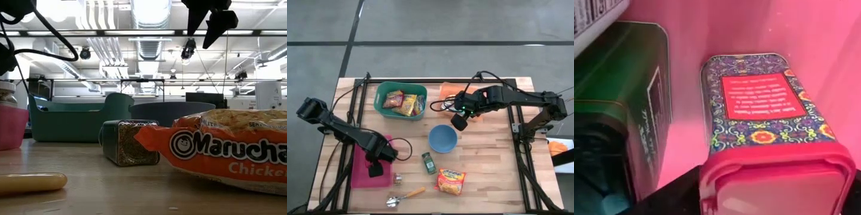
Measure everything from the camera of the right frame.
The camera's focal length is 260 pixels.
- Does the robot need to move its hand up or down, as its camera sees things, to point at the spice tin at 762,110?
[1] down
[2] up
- [2]
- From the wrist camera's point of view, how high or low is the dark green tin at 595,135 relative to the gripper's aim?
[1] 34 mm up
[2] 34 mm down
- [1]
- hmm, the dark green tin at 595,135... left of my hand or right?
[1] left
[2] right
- [1]
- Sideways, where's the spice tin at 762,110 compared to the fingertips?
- 5 mm to the left
